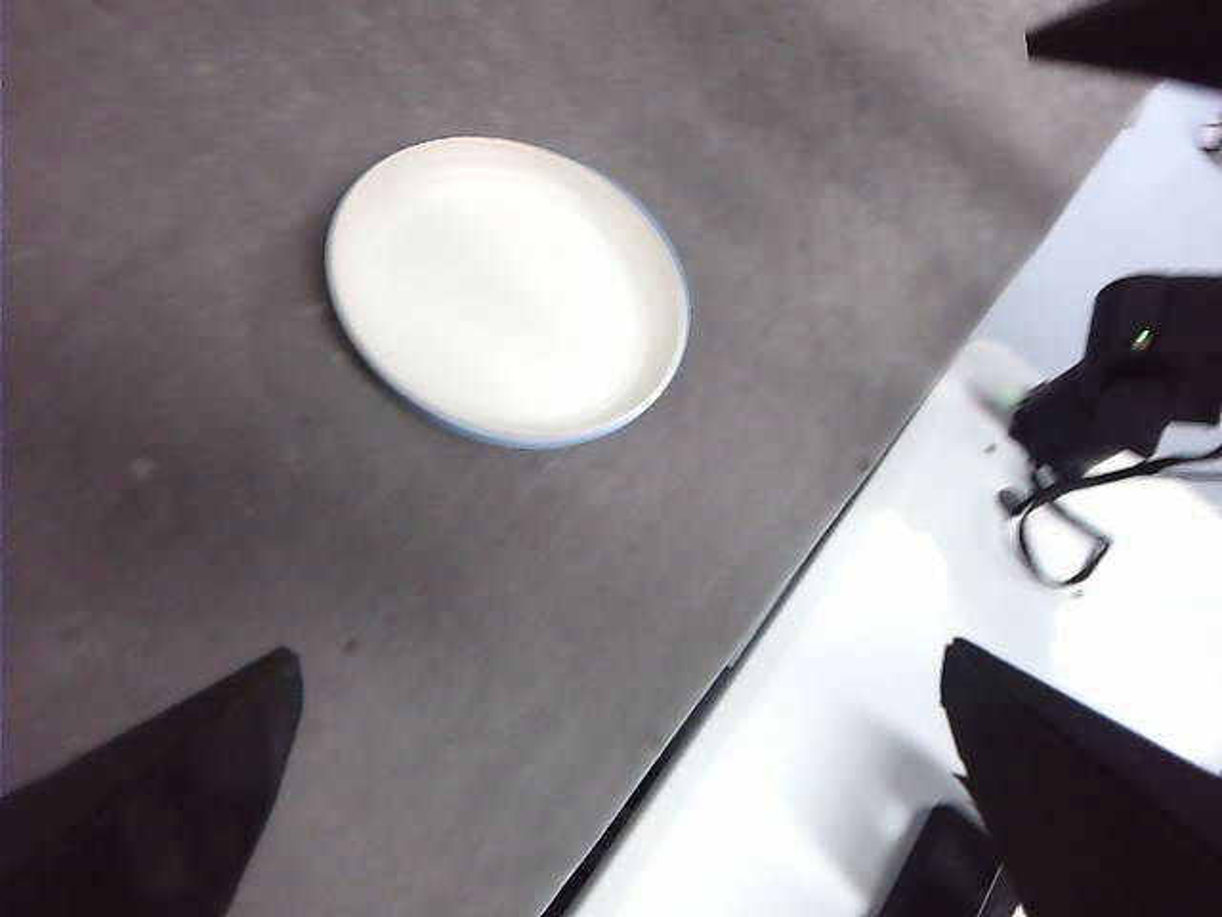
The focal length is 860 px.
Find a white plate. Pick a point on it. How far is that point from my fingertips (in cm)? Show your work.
Where the fingertips would meet: pixel (632, 667), depth ≈ 12.3 cm
White plate: pixel (506, 287), depth ≈ 51.3 cm
Forward = object depth - fingertip depth = 51.3 - 12.3 = 39.0 cm
Right of the fingertips ≈ -7.1 cm
Down from the fingertips ≈ -13.1 cm
Distance = √(forward² + right² + down²) = √(39.0² + (-7.1)² + (-13.1)²) = 41.7 cm
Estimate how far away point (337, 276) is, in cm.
46.8
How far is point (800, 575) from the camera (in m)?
0.51
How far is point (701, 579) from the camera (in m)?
0.49
